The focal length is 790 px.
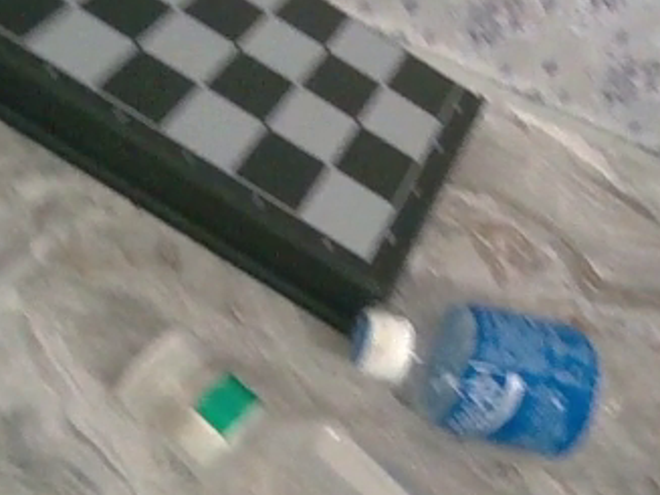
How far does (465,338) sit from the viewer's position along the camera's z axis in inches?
14.50

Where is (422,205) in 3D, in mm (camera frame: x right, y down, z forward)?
(50, -23, 425)

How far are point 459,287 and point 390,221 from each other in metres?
0.07

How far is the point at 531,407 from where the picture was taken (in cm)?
36.5

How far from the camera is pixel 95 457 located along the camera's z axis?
336 millimetres

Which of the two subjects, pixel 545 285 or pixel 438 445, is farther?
pixel 545 285

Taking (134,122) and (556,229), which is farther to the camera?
(556,229)

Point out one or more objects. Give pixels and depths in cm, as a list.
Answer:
- blue-labelled bottle (501,378): 36.1 cm

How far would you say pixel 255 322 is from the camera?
39.7 centimetres

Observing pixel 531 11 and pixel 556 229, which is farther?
pixel 531 11

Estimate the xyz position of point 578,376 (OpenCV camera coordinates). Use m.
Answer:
(0.117, 0.061, 0.372)

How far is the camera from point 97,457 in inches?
13.23

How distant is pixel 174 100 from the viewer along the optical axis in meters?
0.40

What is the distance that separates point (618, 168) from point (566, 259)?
0.12 metres

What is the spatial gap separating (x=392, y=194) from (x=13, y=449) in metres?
0.22

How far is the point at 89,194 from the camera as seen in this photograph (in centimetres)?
40.3

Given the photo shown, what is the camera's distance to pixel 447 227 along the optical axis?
0.48 meters

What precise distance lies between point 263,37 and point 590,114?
29.0 cm
